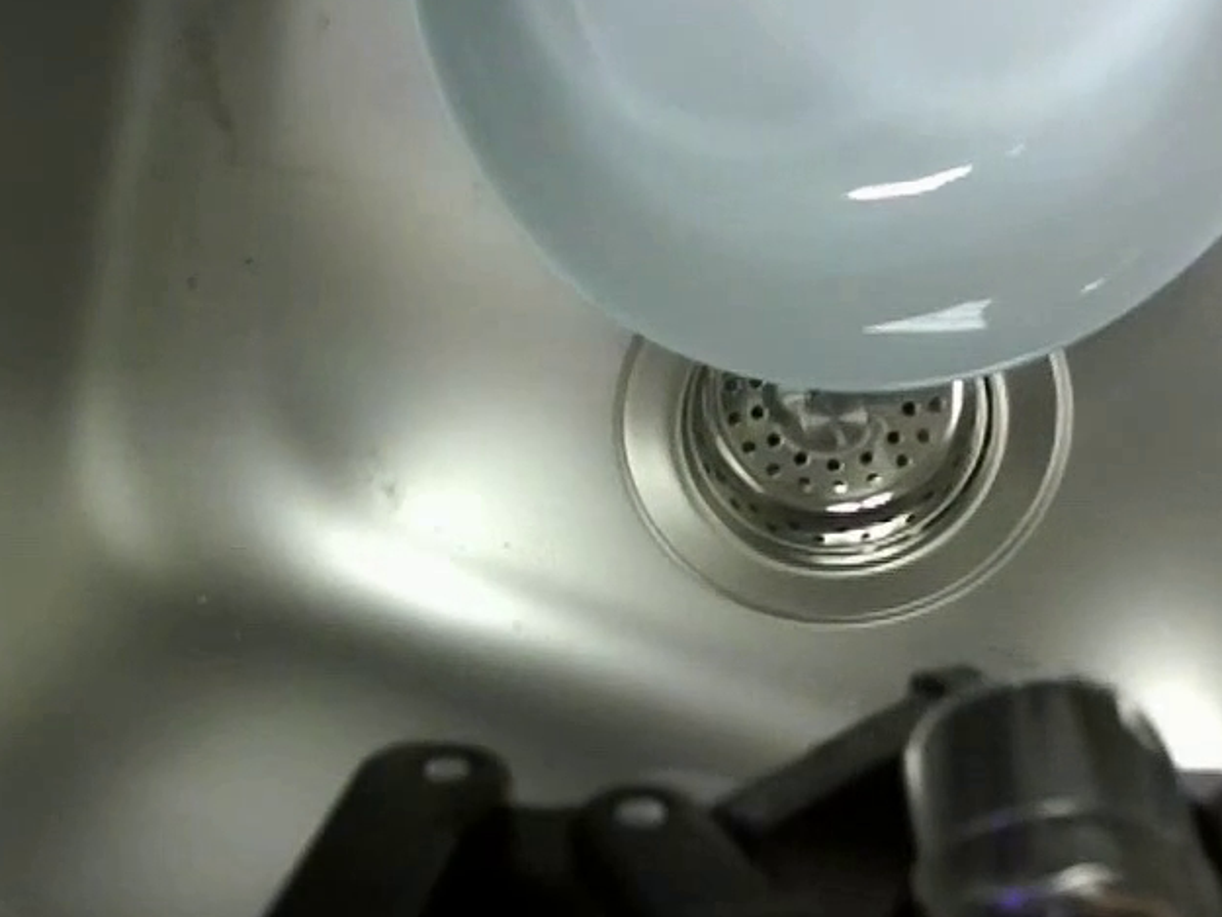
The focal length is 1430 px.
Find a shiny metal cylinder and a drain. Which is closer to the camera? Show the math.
Shiny metal cylinder: at (1058, 841), depth ≈ 10.7 cm
Drain: at (841, 503), depth ≈ 40.8 cm
Compare the depths: 10.7 < 40.8
Answer: shiny metal cylinder
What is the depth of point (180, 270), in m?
0.370
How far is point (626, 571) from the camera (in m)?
0.417
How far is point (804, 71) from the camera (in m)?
0.339
